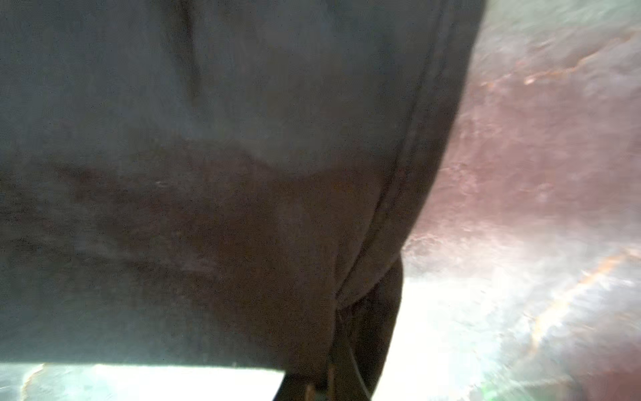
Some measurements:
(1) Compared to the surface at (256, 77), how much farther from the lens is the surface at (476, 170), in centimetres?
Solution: 2.6 centimetres
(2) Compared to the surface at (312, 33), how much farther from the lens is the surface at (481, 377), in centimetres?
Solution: 4.7 centimetres
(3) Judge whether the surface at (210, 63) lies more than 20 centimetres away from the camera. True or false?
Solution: false
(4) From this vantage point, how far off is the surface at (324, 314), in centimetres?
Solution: 8.3 centimetres
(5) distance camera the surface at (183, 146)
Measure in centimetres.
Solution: 10.1 centimetres
